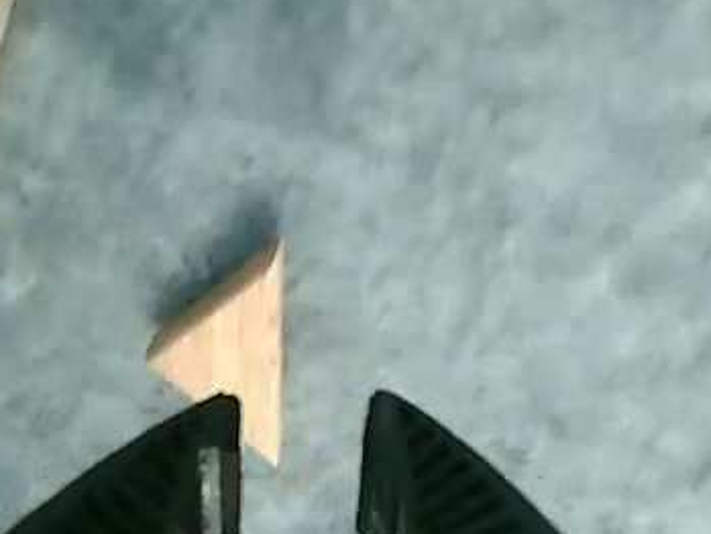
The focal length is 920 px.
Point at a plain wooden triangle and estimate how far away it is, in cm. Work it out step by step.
Pixel: (221, 347)
Edge pixels: (147, 353), (282, 353)
Span in pixels = 282 - 147 = 135 px
Physical span ~ 2.5 cm
Depth = focal length * physical span / span in pixels = 920 * 2.5 / 135 = 17.0 cm
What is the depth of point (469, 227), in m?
0.16
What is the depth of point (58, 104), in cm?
15.0
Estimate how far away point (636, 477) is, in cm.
18.1
